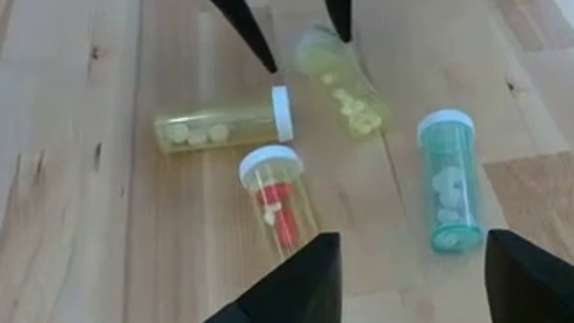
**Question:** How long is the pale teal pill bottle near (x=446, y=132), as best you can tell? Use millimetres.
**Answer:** approx. 65 mm

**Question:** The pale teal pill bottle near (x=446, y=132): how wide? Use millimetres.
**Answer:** approx. 23 mm

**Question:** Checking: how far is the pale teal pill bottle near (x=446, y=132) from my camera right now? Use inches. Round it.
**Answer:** approx. 10 in

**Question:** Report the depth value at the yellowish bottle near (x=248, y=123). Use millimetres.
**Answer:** approx. 270 mm

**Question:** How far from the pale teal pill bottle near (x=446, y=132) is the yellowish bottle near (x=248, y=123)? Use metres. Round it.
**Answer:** approx. 0.09 m

